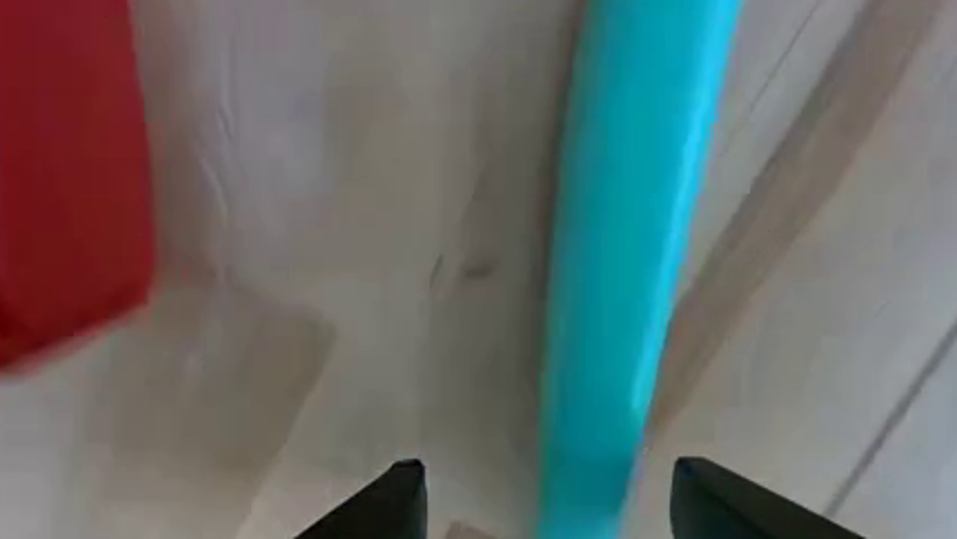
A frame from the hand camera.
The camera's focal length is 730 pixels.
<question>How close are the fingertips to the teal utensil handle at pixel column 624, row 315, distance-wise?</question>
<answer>0.029 m</answer>
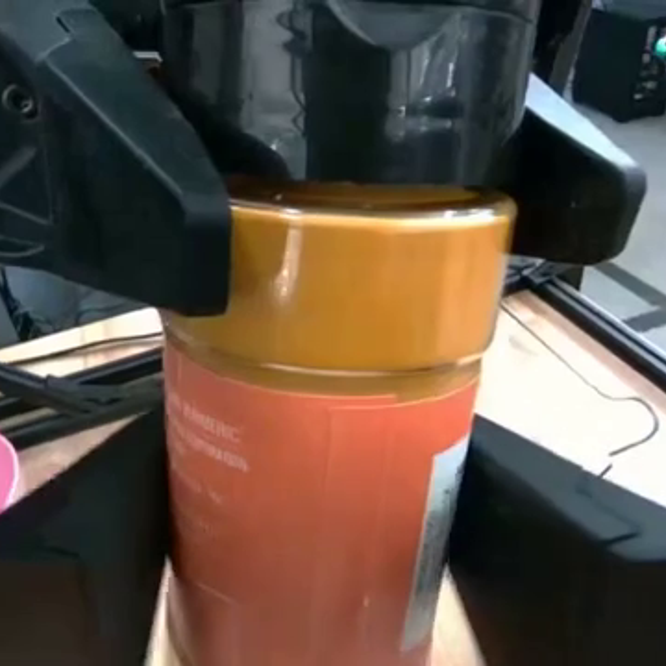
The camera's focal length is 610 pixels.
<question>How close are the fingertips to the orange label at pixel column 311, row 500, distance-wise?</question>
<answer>0.041 m</answer>
